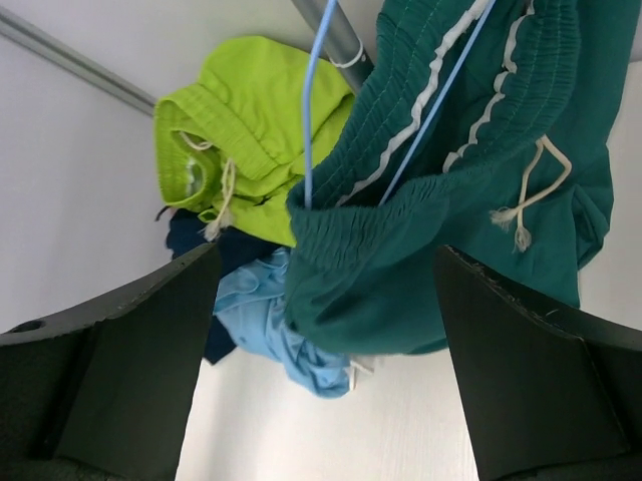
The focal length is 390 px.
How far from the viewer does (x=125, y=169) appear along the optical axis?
739 millimetres

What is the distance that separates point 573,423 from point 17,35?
2.385ft

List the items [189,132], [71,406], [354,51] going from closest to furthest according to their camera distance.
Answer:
[71,406], [354,51], [189,132]

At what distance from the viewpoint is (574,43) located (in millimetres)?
262

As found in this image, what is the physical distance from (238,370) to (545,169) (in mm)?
529

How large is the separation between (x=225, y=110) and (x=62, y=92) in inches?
12.61

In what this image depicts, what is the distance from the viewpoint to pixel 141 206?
0.770 meters

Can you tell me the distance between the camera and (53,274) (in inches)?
24.96

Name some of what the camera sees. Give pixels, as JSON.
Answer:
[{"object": "blue hanger", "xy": [308, 110]}]

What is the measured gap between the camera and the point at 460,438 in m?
0.479

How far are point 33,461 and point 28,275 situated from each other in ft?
2.211

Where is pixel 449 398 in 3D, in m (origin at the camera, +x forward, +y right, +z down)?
(0.498, 0.143, 0.196)

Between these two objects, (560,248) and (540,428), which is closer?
(540,428)

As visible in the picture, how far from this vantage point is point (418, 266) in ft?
1.022

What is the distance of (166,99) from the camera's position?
1.732ft

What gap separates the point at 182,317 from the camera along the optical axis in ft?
0.405

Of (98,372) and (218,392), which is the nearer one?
(98,372)

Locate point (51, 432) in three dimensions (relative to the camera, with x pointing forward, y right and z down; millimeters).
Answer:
(68, -48, 33)
